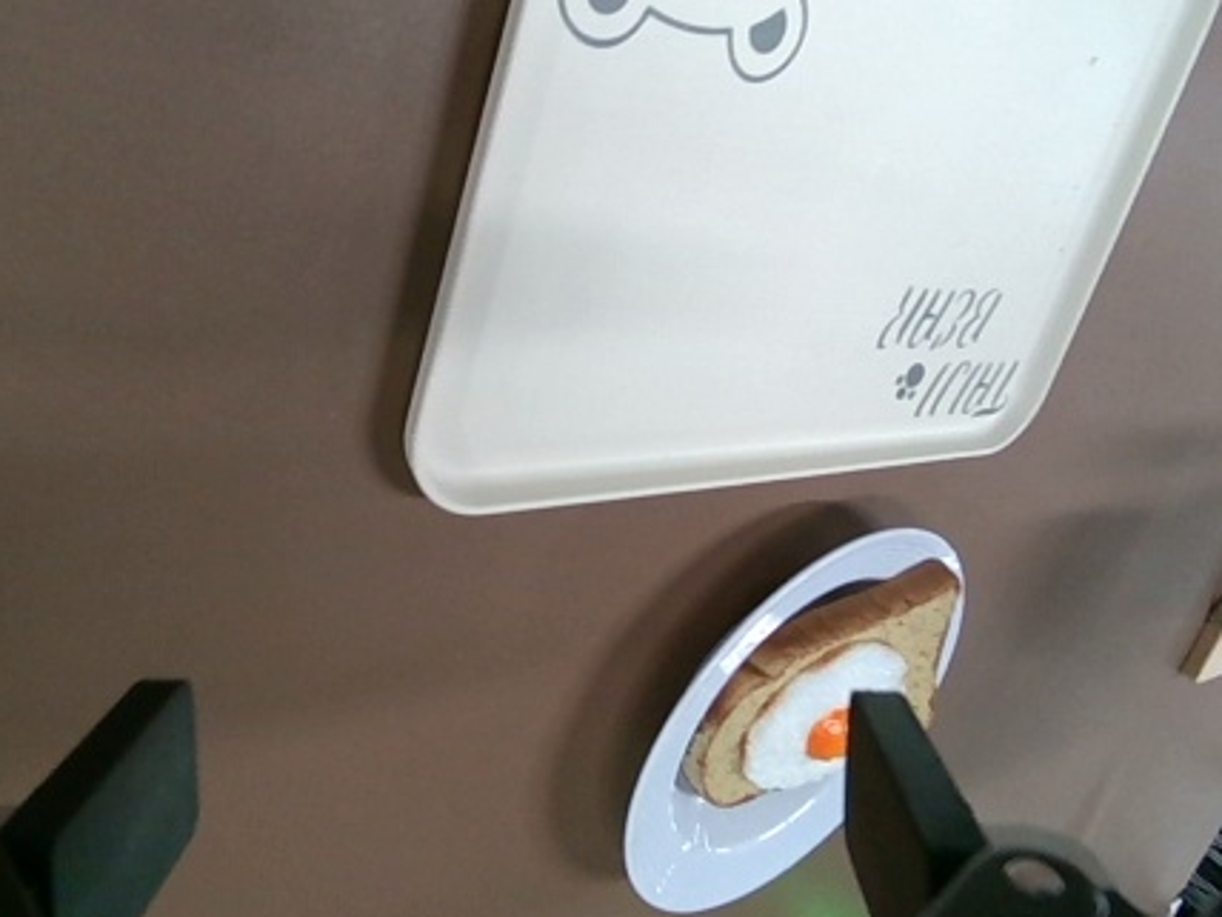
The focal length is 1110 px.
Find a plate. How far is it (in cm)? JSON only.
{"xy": [700, 855], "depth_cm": 53.4}
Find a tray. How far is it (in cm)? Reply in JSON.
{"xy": [852, 41], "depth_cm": 39.1}
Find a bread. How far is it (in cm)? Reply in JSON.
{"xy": [903, 612], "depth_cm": 51.1}
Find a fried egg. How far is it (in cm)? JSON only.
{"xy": [795, 747], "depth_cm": 51.6}
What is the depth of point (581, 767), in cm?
48.7
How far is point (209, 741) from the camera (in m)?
0.355
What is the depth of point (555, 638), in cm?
43.8
